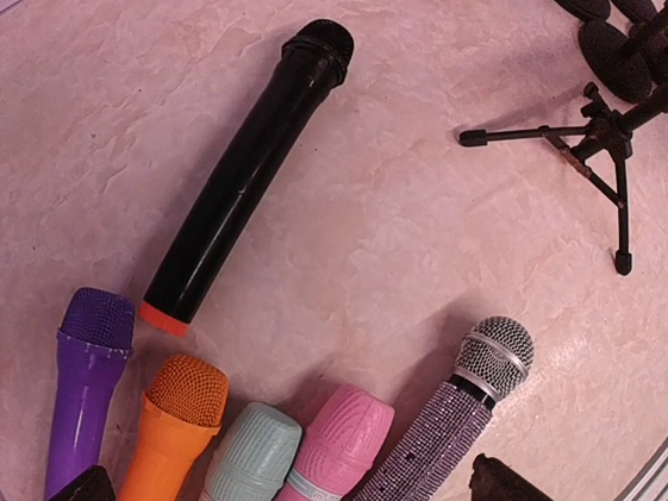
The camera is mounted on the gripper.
<question>fingers to the stand at pixel <609, 132> how far
A rough figure will do. Reply in plain English.</question>
<answer>Close to 33 cm.</answer>
<question>What lateral and vertical jog brings the TCP onto the line toward the black microphone at pixel <317, 55>? A rough figure will do. Reply in plain English.</question>
<answer>About 2 cm right and 11 cm up.</answer>
<question>my fingertips and the purple mic at pixel <494, 359>, less than 7 cm apart? Return a boolean.</question>
<answer>false</answer>
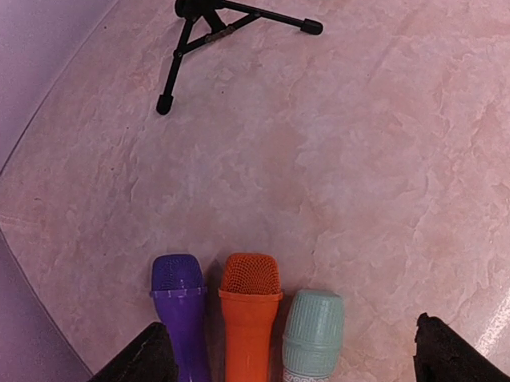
<question>fingers to the purple microphone at pixel <179, 289> how far
A rough figure will do. Reply in plain English.</question>
<answer>Close to 19 cm.</answer>
<question>What lateral and vertical jog brings the TCP onto the line toward the tripod stand at pixel <201, 4>? A rough figure will do. Reply in plain English.</question>
<answer>About 8 cm left and 9 cm up.</answer>
<question>my fingertips and the orange microphone at pixel <250, 292>, less than 40 cm apart? Return a boolean.</question>
<answer>true</answer>
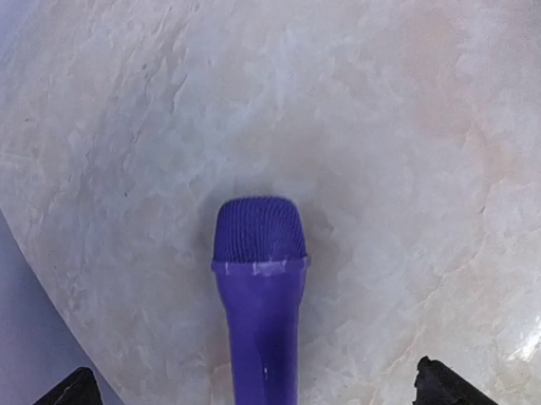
<question>fingers to the purple microphone at pixel <260, 262> how far
A rough figure will do. Reply in plain English.</question>
<answer>Close to 7 cm.</answer>
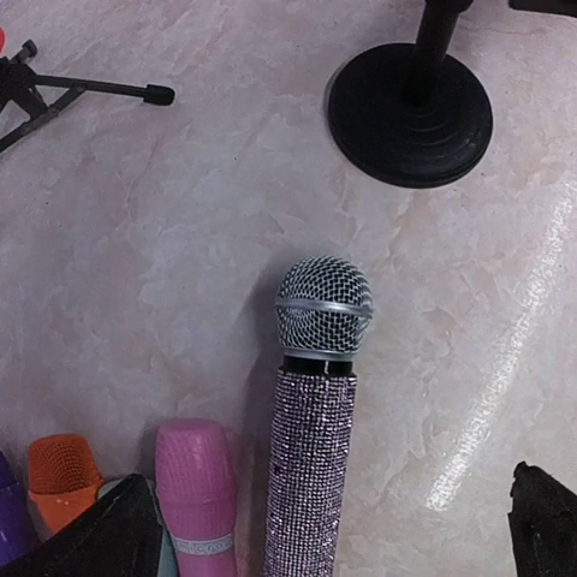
<question>fingers to the pink microphone at pixel <195, 469> how far
A rough figure will do. Reply in plain English.</question>
<answer>Close to 13 cm.</answer>
